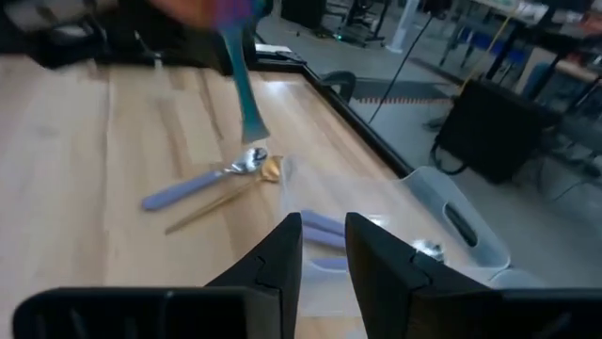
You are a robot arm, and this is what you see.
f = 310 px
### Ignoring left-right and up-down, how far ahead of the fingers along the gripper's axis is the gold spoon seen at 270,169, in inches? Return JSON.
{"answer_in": 10.7}

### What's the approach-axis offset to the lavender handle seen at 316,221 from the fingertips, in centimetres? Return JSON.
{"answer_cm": 20.2}

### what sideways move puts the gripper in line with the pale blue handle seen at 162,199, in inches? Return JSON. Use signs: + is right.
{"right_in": -6.1}

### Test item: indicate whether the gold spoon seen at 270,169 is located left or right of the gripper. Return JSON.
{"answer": "left"}

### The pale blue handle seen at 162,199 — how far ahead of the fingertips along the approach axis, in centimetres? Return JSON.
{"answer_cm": 19.2}

